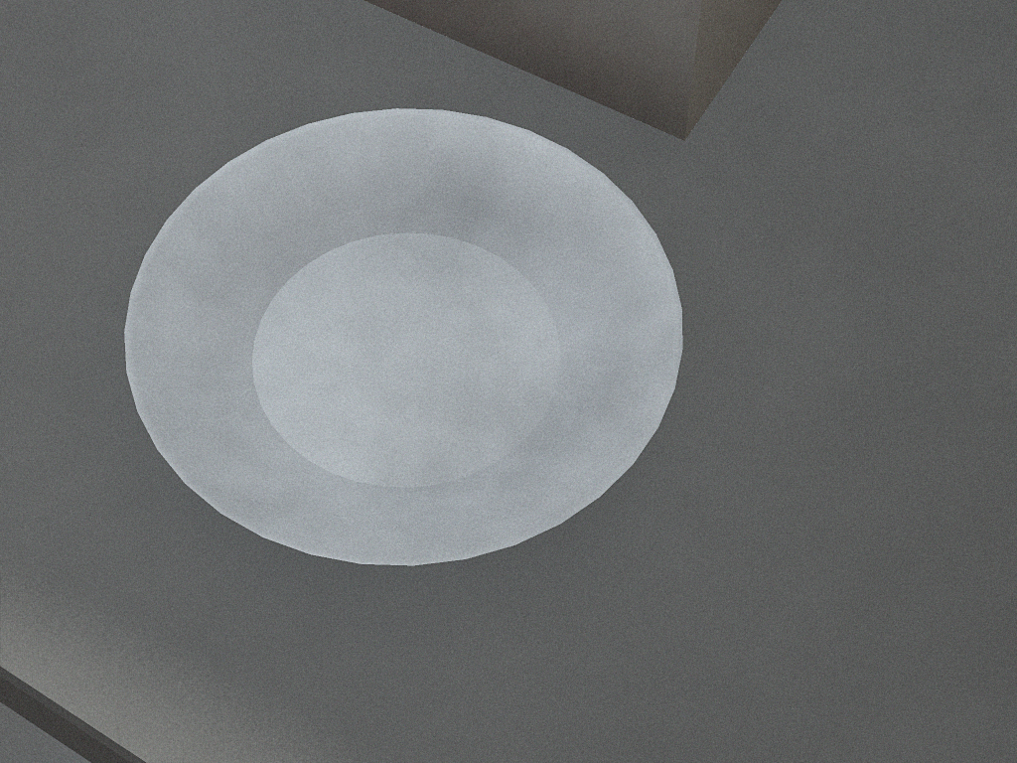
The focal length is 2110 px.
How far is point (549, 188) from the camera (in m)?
0.706
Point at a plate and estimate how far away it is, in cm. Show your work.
Pixel: (403, 337)
Endpoints: (124, 336), (681, 336)
Span in pixels = 681 − 124 = 557 px
Real span ≈ 17.5 cm
Distance from the camera = focal length × real span / span in pixels = 2110 × 17.5 / 557 = 66.3 cm
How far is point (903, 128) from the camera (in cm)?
74.4
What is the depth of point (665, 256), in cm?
68.3
